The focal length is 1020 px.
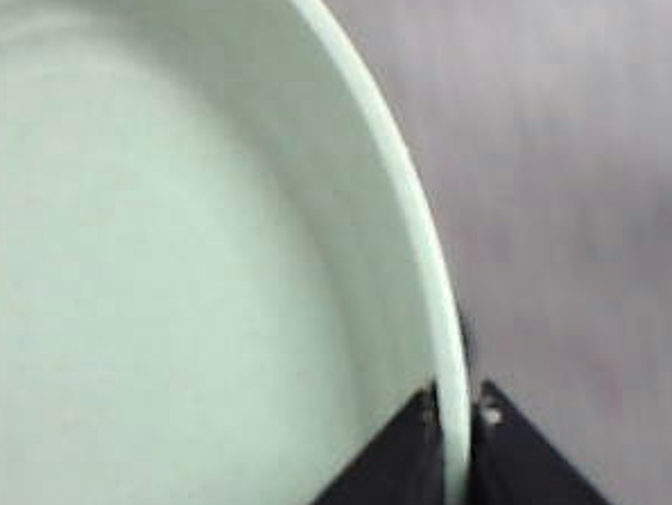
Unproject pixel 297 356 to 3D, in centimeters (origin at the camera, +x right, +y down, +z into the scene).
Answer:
(-0.6, 1.6, 16.5)

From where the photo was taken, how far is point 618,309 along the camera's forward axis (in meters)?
0.54

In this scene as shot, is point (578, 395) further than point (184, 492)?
Yes

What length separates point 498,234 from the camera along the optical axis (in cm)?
58.6

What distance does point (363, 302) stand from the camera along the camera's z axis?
15.7cm

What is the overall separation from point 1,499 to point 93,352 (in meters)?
0.03

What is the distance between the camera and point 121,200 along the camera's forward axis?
0.18 metres

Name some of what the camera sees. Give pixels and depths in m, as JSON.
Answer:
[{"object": "green plate", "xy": [35, 302], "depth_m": 0.185}]

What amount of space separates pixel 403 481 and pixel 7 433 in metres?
0.10

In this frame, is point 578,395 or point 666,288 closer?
point 578,395

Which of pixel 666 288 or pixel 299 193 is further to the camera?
pixel 666 288

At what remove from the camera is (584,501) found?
9.7cm

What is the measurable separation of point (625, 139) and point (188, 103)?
0.54 m

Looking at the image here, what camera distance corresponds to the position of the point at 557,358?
0.51 meters

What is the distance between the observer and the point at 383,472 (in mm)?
105

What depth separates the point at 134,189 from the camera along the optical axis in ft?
0.58

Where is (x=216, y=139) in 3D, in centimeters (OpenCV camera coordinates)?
(-2.0, -1.9, 17.2)

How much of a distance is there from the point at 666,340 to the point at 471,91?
26.7 centimetres
